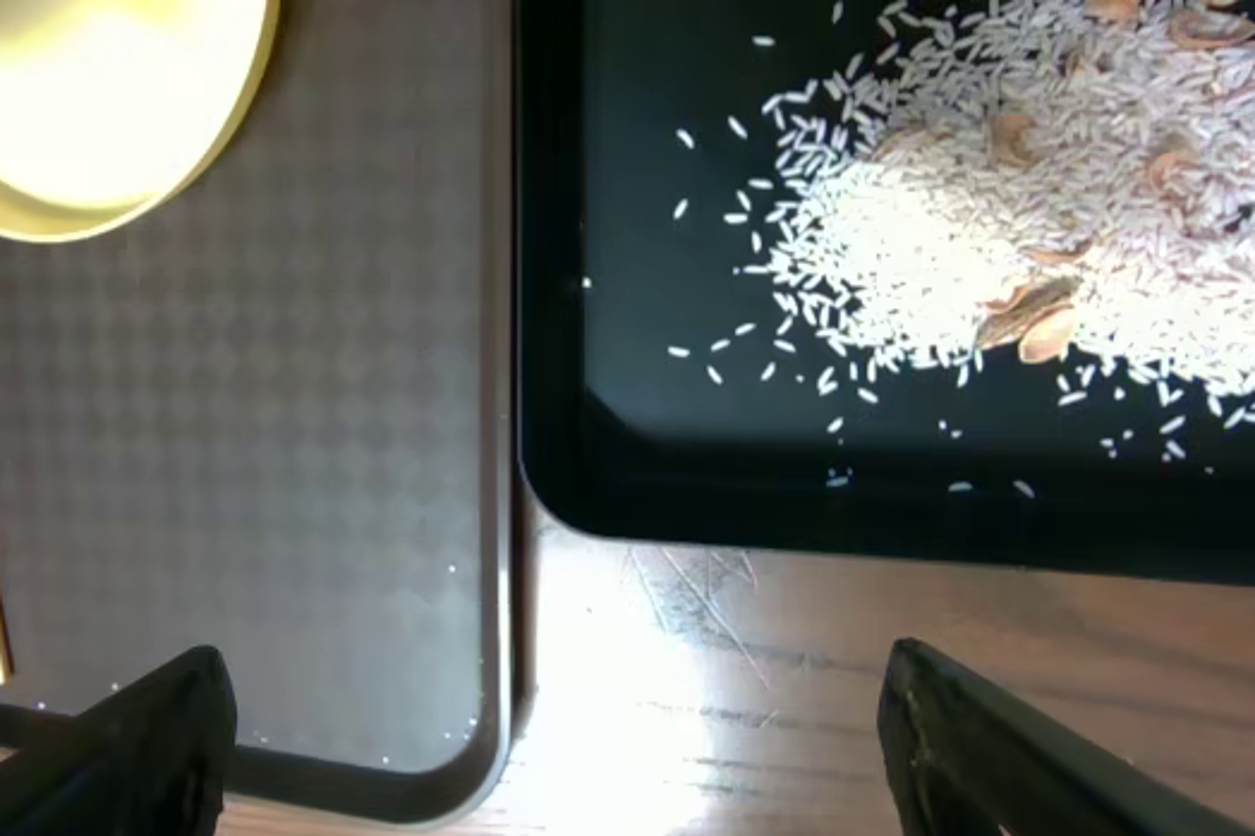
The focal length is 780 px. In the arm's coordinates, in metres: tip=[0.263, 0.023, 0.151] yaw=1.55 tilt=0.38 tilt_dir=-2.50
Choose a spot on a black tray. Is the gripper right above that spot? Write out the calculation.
Black tray: pixel (674, 458)
Going straight down, the gripper lands at: (664, 475)
Error right in the image ≈ 0.003 m
Error up in the image ≈ 0.006 m
Image right, in the arm's axes = (cos(yaw), sin(yaw)) = (cos(1.55), sin(1.55)) = (0.021, 1.000)
Image up, in the arm's axes = (-sin(yaw), cos(yaw)) = (-1.000, 0.021)
Move = error right * image right + error up * image up = 0.003 * (0.021, 1.000) + 0.006 * (-1.000, 0.021) = (-0.006, 0.003) m
New position = tip + move = (0.263, 0.023) + (-0.006, 0.003) = (0.257, 0.026) m
Length of the move = sqrt((-0.006)^2 + 0.003^2) = 0.007 m
Lined up (within 0.02 m)? 0.007 < 0.02, so yes
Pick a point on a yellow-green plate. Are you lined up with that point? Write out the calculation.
Yellow-green plate: pixel (51, 106)
Going straight down, the gripper lands at: (664, 475)
Error right in the image ≈ -0.229 m
Error up in the image ≈ 0.127 m
Image right, in the arm's axes = (cos(yaw), sin(yaw)) = (cos(1.55), sin(1.55)) = (0.021, 1.000)
Image up, in the arm's axes = (-sin(yaw), cos(yaw)) = (-1.000, 0.021)
Move = error right * image right + error up * image up = -0.229 * (0.021, 1.000) + 0.127 * (-1.000, 0.021) = (-0.132, -0.226) m
New position = tip + move = (0.263, 0.023) + (-0.132, -0.226) = (0.131, -0.203) m
Length of the move = sqrt((-0.132)^2 + (-0.226)^2) = 0.262 m
Lined up (within 0.02 m)? 0.262 >= 0.02, so no
